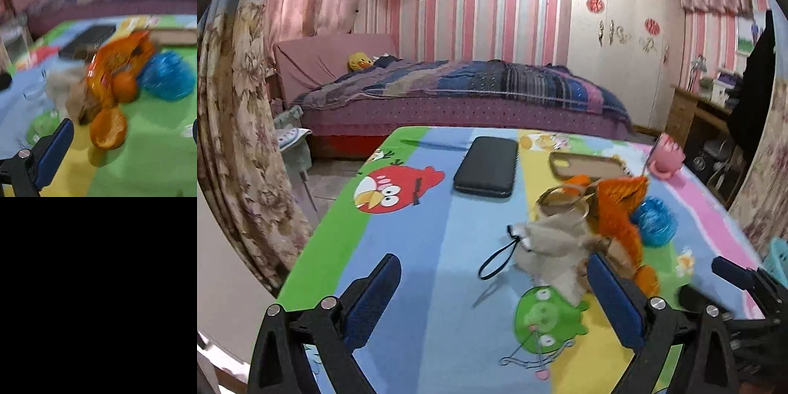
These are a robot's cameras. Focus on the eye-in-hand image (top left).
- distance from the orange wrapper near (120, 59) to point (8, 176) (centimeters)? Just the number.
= 17.6
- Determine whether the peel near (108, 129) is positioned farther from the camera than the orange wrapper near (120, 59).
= no
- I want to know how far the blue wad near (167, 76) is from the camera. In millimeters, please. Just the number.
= 171
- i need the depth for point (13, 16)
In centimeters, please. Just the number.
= 167.8
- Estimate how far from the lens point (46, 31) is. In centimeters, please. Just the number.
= 154.0
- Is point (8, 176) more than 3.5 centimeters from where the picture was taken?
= yes
